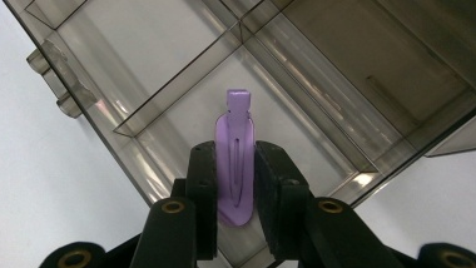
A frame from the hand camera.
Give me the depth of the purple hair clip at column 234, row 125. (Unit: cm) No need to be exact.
9 cm
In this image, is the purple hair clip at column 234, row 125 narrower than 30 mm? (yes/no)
yes
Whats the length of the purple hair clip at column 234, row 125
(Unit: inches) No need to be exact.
2 in
